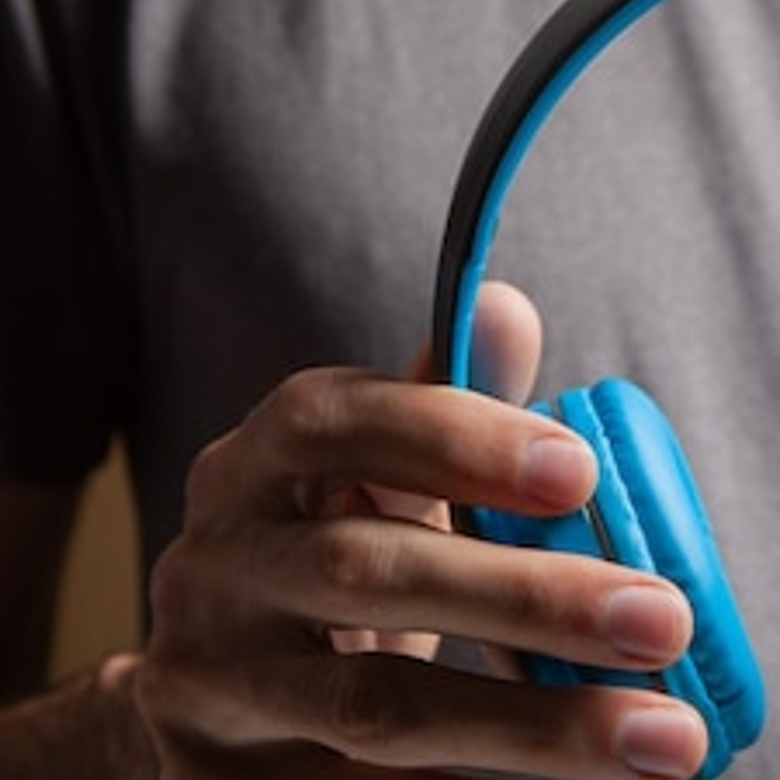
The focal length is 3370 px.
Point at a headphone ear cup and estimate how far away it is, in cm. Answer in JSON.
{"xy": [656, 546], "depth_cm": 64.0}
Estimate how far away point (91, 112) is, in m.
0.829
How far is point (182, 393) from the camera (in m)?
0.823
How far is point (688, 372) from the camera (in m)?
0.814
